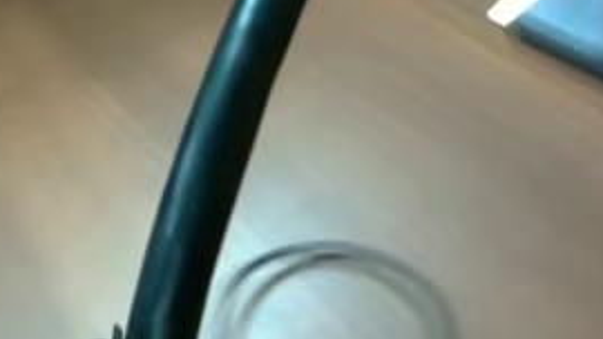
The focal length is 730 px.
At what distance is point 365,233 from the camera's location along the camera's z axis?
493mm

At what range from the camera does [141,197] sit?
53.7 centimetres

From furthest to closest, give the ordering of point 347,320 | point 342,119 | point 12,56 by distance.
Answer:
point 12,56 > point 342,119 > point 347,320

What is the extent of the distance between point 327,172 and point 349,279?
0.088 meters

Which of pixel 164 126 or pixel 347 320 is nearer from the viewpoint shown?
pixel 347 320

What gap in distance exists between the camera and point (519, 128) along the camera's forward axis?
530 mm

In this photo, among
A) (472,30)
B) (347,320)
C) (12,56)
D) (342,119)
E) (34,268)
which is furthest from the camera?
(12,56)

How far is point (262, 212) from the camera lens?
0.513 m

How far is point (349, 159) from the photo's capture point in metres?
0.534

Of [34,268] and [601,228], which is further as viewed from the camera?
[34,268]

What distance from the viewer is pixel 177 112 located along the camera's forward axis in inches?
23.22

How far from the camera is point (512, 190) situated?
499mm

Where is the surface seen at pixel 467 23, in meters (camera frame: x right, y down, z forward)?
(0.128, -0.117, 0.608)

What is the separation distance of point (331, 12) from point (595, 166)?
0.813 feet

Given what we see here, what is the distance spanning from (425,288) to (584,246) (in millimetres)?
93

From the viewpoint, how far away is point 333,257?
1.584 ft

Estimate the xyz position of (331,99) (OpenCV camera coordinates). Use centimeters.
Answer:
(2.1, -5.5, 57.4)

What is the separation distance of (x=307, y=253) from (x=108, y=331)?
0.456 feet

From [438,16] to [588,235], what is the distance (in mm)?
224

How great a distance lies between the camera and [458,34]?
23.67 inches

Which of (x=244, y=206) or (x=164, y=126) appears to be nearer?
(x=244, y=206)

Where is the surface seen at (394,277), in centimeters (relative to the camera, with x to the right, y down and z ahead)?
(5.3, 6.5, 46.8)

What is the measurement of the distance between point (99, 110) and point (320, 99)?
0.619 feet
